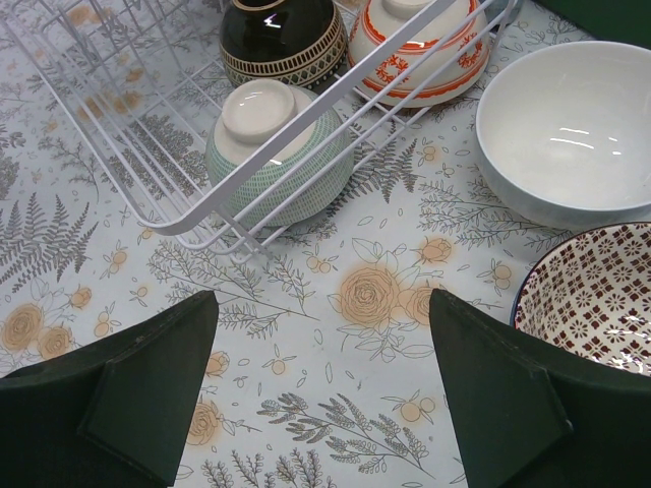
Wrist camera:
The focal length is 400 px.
### How far across, left or right, is the rack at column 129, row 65 from the jaws (inches)?
8.6 in left

### distance left right from fingers to the brown patterned bowl at column 584, row 299 (inches)?
5.5 in right

### What is the remaining forward travel for the fingers to reach the brown patterned bowl at column 584, row 299 (inches)?
roughly 1.4 in

### Compute the distance along the gripper's forward axis from the finger tips to the rack. Give it in inches.
roughly 14.1 in

